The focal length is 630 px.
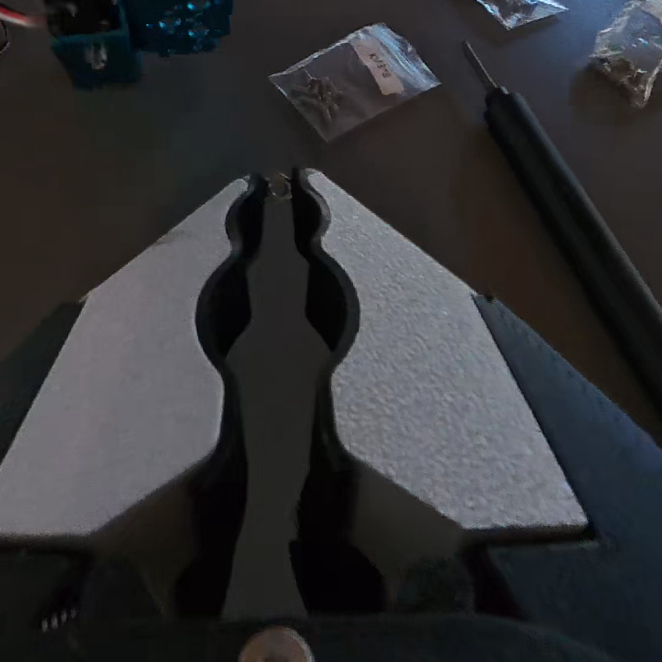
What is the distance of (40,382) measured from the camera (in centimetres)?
8.1

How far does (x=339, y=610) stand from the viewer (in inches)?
6.68

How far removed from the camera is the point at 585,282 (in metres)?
0.217

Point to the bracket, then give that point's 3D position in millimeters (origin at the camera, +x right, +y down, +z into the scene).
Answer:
(179, 19), at (-53, -108, 197)

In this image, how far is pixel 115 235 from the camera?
0.200 metres

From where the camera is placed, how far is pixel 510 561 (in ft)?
0.222

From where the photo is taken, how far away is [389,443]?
0.077 meters

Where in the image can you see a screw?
[279, 190]

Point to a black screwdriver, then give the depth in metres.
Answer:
[617,294], 0.209 metres
